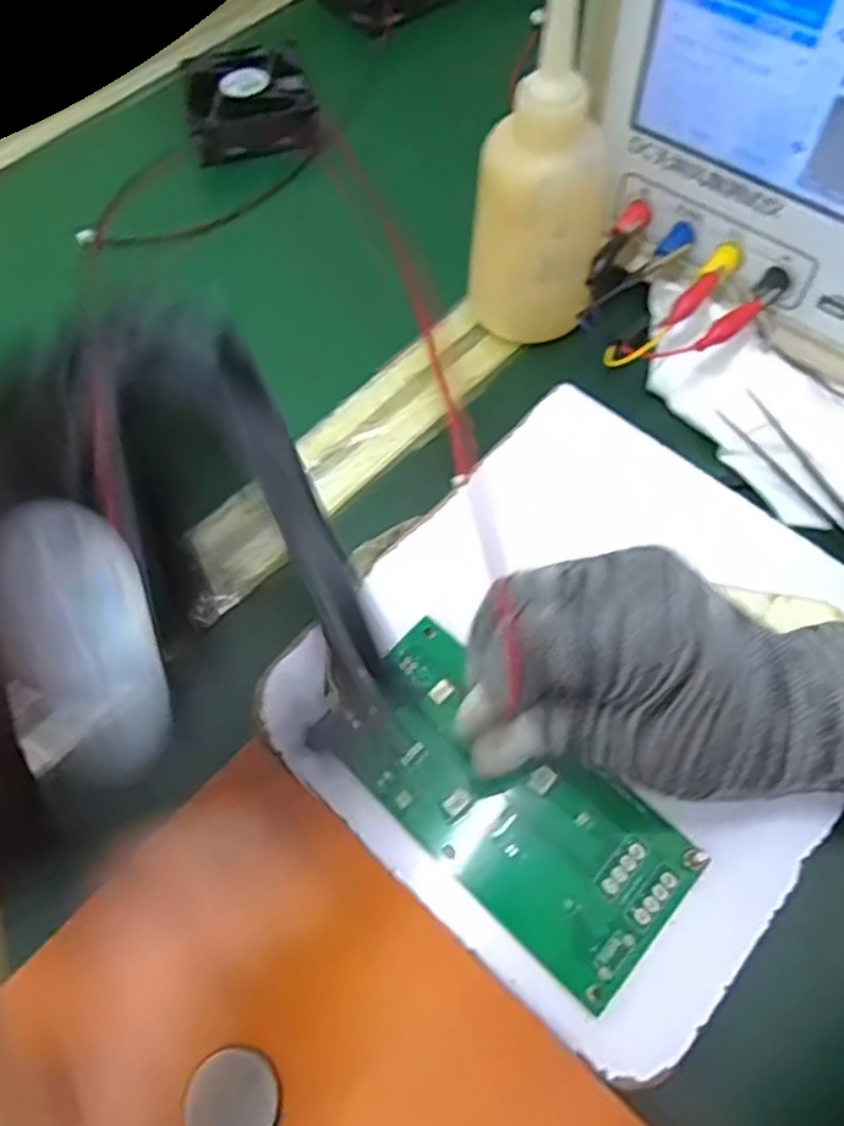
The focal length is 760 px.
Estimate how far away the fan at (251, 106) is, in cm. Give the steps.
Edge pixels: (185, 106), (319, 106)
Real size ≈ 8.5 cm
Size in the image = 319 - 185 = 134 px
Distance = focal length * real size / size in the image = 760 * 8.5 / 134 = 48.2 cm
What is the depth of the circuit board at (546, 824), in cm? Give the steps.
Edge pixels: (386, 659), (671, 917)
Real size ≈ 13.9 cm
Size in the image = sqrt((671 - 386)^2 + (917 - 659)^2) = 384 px
Distance = focal length * real size / size in the image = 760 * 13.9 / 384 = 27.5 cm
